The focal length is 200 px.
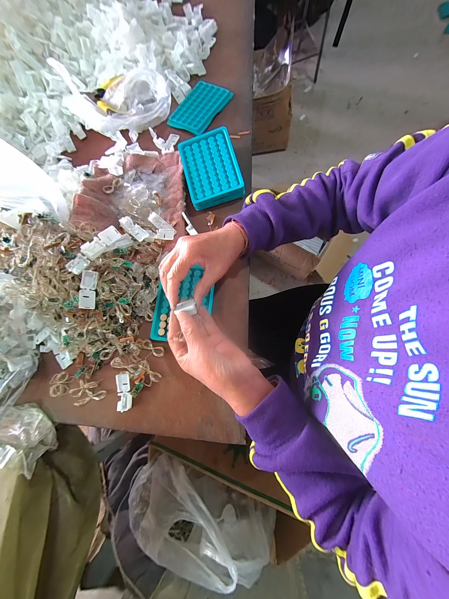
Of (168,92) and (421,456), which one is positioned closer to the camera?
(421,456)

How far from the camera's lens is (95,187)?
14.99 inches

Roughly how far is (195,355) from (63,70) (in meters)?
0.53

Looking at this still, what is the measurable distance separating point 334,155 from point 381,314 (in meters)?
1.40

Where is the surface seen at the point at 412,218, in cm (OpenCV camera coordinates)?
(17.8, -7.6, 19.3)

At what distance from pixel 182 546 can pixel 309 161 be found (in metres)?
1.63

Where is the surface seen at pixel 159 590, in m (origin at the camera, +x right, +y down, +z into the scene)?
(-0.166, 0.743, 0.505)

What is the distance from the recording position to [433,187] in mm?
176

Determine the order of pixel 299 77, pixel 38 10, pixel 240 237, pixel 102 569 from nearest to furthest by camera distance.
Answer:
1. pixel 240 237
2. pixel 38 10
3. pixel 102 569
4. pixel 299 77

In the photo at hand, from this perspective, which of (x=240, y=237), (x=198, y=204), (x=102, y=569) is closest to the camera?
(x=240, y=237)

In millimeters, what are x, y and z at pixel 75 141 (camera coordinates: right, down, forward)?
(-360, -380, 493)

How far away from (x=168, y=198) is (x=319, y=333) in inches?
14.08

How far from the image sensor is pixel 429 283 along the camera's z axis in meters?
0.16

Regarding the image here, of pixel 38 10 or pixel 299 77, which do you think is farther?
pixel 299 77

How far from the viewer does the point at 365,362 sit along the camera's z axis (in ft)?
0.65

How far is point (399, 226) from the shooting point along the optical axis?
204 millimetres

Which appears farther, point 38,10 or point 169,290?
point 38,10

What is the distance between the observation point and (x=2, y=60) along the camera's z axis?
0.48m

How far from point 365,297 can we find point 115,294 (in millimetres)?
348

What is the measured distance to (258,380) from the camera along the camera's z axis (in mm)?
240

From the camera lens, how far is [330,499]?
7.82 inches

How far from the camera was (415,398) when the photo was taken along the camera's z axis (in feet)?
0.49

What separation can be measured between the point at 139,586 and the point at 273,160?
180.8cm
